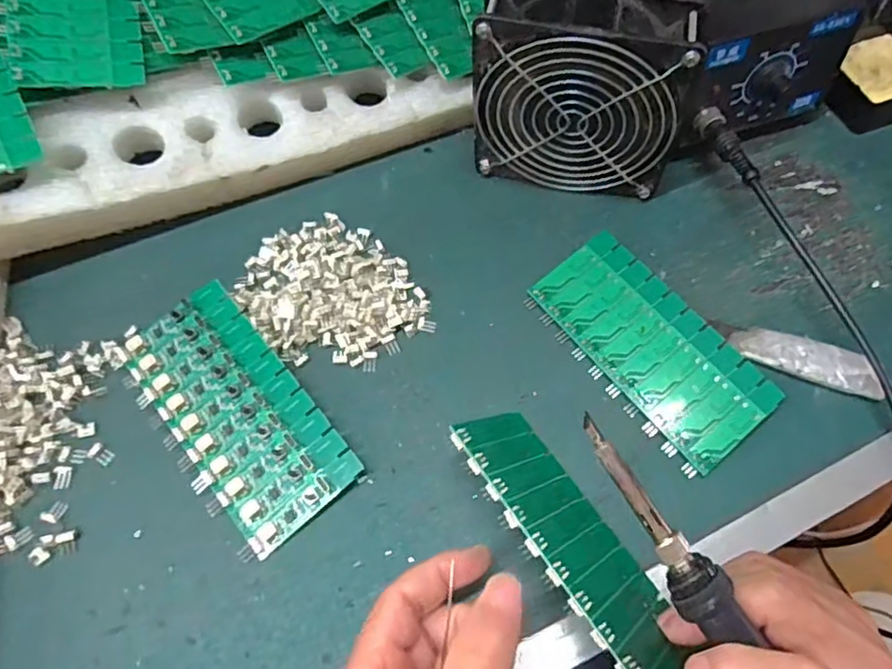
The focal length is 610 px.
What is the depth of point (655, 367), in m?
0.34
